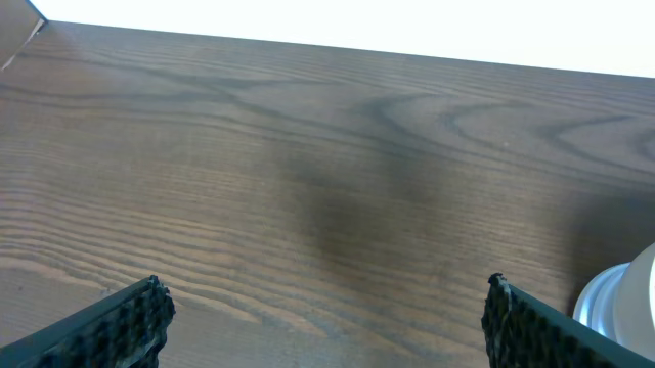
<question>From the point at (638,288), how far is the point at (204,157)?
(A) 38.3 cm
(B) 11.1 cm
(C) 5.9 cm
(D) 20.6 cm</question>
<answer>A</answer>
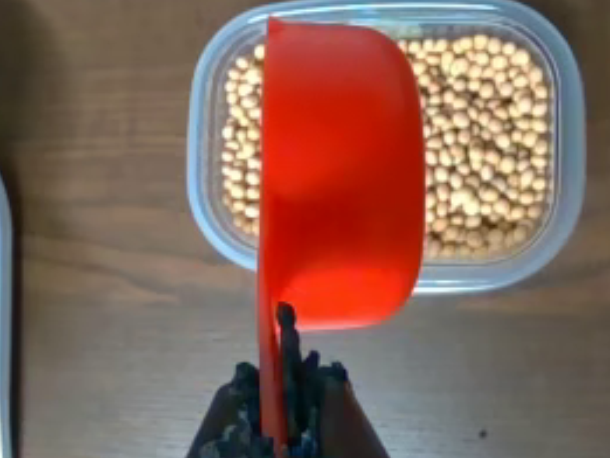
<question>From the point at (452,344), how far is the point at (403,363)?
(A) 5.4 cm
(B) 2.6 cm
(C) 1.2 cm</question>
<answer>B</answer>
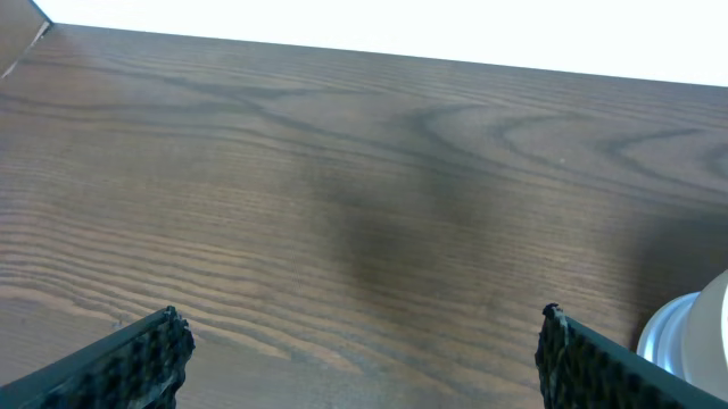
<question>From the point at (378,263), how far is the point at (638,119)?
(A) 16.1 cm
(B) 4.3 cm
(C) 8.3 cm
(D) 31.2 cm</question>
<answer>D</answer>
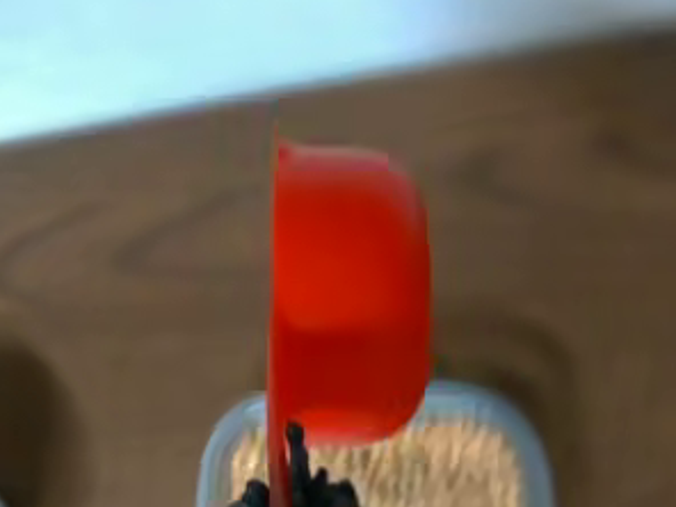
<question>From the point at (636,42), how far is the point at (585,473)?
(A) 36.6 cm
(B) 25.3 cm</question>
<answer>B</answer>
